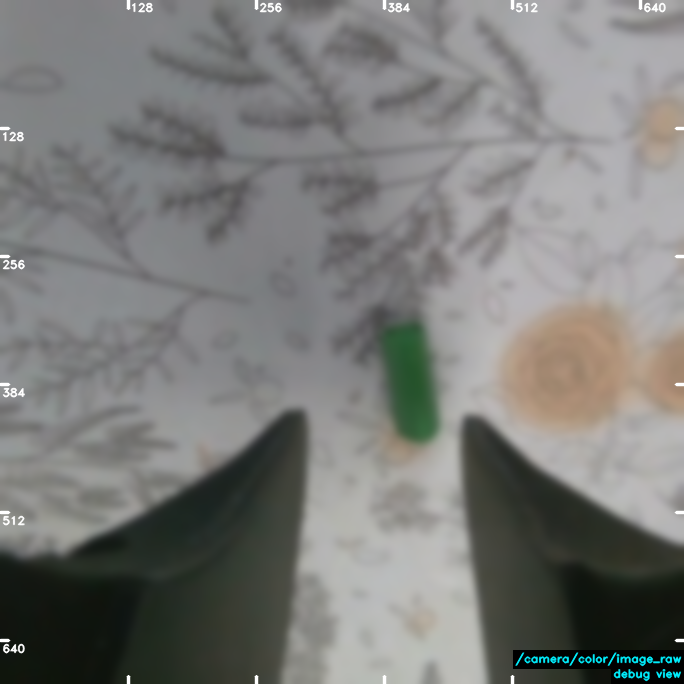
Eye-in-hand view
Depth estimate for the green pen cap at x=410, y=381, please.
16.1 centimeters

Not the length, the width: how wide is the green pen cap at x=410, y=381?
1.2 centimeters

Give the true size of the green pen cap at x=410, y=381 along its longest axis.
3.3 centimeters

